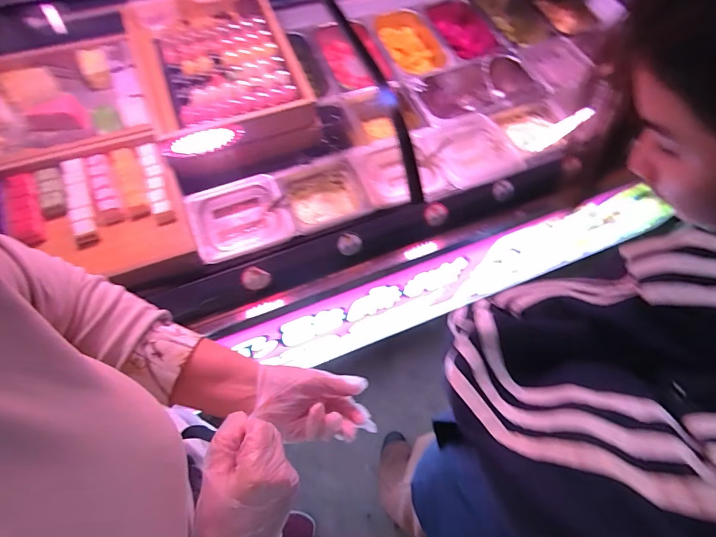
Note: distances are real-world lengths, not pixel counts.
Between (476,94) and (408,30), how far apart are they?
0.280 metres

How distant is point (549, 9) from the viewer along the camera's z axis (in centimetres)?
129.7

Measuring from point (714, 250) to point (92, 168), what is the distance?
35.80 inches

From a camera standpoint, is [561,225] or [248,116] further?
[561,225]

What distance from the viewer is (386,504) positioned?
115.7cm

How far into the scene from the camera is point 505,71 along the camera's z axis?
110.4 cm

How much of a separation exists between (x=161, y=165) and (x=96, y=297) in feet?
1.486

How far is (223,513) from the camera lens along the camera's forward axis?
0.313 metres

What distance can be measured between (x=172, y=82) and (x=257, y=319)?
1.594ft

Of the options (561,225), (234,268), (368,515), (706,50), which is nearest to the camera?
(706,50)

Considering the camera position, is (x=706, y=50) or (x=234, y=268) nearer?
(x=706, y=50)

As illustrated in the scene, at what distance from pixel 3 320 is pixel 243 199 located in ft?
1.992

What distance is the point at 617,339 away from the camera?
25.0 cm

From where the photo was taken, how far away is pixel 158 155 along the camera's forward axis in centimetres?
78.3

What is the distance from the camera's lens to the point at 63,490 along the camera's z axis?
226mm

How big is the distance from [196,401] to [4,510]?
0.732 feet

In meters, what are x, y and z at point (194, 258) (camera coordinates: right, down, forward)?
(-0.284, -0.017, 0.692)

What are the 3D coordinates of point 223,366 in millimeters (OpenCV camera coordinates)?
(-144, 105, 426)

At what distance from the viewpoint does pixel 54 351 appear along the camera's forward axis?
0.837ft

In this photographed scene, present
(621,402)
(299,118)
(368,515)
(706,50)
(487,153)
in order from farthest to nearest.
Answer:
1. (368,515)
2. (487,153)
3. (299,118)
4. (706,50)
5. (621,402)

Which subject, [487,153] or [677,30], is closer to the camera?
[677,30]

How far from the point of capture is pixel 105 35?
833 mm

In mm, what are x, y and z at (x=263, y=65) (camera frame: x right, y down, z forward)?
(-192, -410, 808)
